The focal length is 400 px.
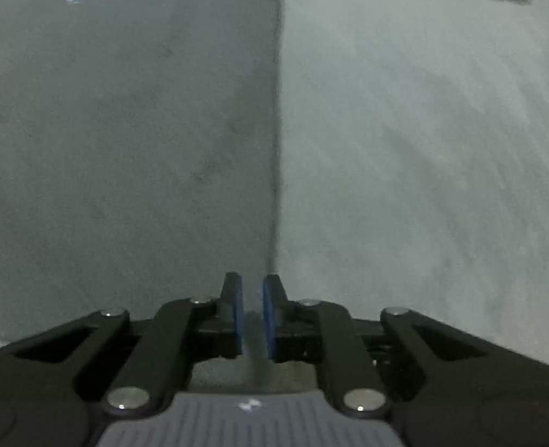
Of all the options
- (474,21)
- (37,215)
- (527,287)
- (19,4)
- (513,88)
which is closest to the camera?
(527,287)

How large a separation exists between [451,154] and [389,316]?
173mm

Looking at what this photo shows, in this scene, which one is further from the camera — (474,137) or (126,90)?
(126,90)

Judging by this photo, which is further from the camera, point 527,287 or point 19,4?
point 19,4

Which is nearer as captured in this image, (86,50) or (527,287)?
(527,287)

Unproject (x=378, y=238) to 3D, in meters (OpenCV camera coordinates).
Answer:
(0.055, 0.009, 0.208)

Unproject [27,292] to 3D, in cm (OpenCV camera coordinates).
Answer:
(-13.8, 4.3, 19.5)

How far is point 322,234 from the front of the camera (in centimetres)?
21.2

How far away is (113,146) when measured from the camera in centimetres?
24.7

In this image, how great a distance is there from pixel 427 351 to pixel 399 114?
0.21 m

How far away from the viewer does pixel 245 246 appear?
0.21m

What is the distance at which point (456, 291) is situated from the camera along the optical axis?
7.47 inches

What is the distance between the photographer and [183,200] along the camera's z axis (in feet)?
0.73

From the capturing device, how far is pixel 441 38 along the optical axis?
286 millimetres

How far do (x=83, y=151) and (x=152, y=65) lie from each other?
94 mm

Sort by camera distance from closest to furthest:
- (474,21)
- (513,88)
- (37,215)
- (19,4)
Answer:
(37,215), (513,88), (474,21), (19,4)

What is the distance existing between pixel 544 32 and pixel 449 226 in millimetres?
250

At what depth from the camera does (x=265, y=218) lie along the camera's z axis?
0.22 metres

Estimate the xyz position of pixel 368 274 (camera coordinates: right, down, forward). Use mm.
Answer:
(47, 26, 199)

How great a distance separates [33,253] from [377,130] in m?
0.23

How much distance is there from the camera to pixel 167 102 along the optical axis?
0.871ft

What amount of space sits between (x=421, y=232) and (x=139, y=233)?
153 millimetres

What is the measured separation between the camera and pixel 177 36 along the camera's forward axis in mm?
306
